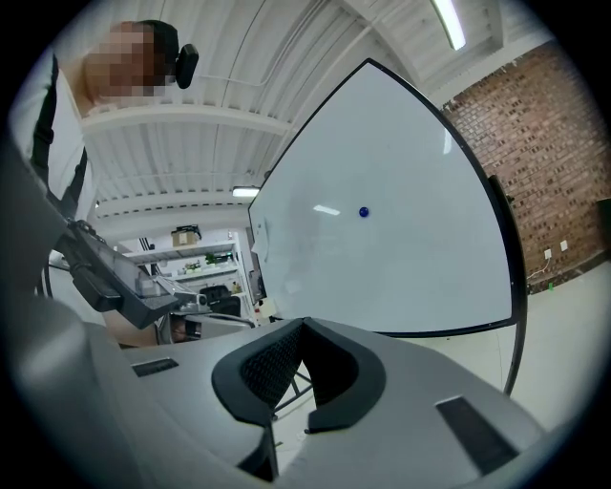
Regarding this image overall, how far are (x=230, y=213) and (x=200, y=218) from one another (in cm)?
70.5

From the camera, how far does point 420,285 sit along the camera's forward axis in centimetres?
32.3

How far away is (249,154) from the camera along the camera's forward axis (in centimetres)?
201.0

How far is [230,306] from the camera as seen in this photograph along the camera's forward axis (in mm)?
1459

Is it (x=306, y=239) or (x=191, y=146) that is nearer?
(x=306, y=239)

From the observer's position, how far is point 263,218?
3.220 ft

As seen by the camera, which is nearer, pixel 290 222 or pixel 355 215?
pixel 355 215

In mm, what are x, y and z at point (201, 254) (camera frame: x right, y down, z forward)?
(-1956, 234, 2382)

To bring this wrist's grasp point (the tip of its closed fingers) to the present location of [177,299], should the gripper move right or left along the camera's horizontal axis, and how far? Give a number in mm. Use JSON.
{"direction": "left", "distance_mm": 202}

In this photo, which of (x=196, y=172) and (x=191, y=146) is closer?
(x=191, y=146)

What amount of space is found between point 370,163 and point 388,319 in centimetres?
50.6

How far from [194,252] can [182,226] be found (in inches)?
19.99

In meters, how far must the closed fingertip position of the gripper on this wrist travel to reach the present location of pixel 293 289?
0.715

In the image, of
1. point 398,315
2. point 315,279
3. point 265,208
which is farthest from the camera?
point 265,208

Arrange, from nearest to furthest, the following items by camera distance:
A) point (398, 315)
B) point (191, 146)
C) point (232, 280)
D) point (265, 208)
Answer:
point (398, 315)
point (265, 208)
point (191, 146)
point (232, 280)

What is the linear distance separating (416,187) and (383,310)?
38.5 centimetres

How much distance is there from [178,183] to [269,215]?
7.981 feet

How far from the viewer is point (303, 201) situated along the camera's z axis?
26.10 inches

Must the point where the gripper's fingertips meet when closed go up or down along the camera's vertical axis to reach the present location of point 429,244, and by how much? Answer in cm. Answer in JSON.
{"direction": "up", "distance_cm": 4.6}

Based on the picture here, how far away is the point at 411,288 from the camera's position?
342 mm

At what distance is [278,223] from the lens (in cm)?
84.3

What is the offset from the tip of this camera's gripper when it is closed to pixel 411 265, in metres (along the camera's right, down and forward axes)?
(0.303, 0.010, 0.235)

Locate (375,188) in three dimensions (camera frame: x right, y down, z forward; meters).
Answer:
(0.218, -0.165, 0.402)

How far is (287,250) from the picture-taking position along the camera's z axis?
79.1 centimetres

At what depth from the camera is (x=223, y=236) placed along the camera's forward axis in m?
3.161

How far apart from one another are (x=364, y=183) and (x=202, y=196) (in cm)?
307.5

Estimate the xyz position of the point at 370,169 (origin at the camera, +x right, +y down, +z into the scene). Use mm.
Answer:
(209, -231, 403)
